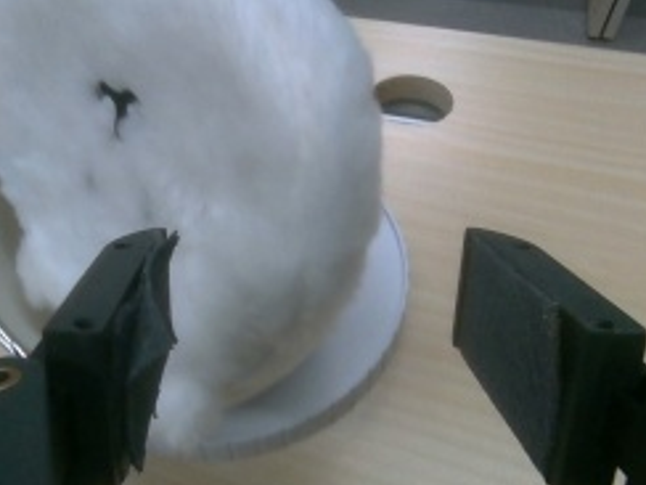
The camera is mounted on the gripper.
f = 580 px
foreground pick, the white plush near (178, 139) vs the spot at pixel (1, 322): the white plush near (178, 139)
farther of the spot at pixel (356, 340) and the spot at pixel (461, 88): the spot at pixel (461, 88)
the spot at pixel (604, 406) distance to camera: 7.6 centimetres
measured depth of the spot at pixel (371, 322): 23.7 centimetres
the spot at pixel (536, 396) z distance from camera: 8.3 centimetres
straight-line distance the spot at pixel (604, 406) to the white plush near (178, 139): 10.1 centimetres
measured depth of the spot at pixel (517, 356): 8.7 centimetres
